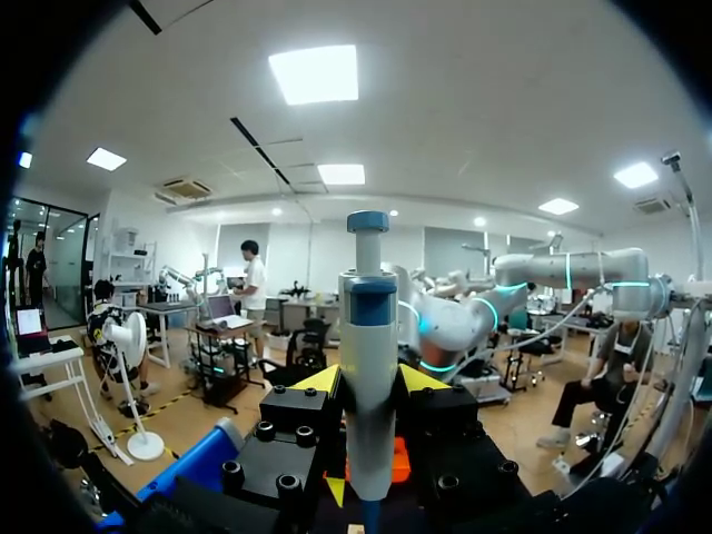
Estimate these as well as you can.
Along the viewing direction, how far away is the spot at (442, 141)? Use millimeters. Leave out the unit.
2071

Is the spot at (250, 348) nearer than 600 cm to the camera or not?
yes

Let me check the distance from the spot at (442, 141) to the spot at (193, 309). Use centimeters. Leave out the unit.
357.7

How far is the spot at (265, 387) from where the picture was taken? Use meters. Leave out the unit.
2.184

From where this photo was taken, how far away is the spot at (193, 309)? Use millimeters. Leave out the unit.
2456

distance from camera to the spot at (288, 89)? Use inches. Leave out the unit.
49.7

